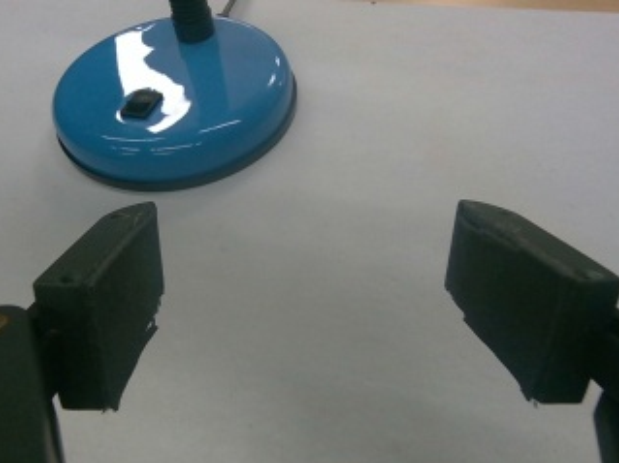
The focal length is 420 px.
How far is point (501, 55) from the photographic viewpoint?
0.28 meters

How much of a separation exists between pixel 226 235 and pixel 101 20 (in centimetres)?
25.1

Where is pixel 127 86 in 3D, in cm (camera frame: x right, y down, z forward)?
(-10.2, -8.1, 22.7)

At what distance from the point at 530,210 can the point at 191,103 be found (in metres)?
0.18

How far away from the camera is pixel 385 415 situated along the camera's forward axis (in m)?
0.15

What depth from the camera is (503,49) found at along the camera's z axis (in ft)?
0.94

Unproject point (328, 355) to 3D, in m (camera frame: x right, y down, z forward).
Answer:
(0.007, 0.047, 0.162)

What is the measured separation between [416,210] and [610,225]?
0.09 meters

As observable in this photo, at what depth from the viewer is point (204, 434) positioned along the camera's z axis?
0.14m

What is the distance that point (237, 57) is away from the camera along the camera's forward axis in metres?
0.24

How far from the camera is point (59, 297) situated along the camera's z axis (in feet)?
0.21

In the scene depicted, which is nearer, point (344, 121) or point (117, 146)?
point (117, 146)

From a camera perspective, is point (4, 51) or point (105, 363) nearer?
point (105, 363)

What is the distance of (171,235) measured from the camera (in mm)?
196

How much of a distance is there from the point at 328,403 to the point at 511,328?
0.284 ft

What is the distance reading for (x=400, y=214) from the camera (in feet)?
0.67

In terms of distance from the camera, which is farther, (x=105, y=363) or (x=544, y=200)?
(x=544, y=200)

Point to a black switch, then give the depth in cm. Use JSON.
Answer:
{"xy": [140, 105], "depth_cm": 21.3}
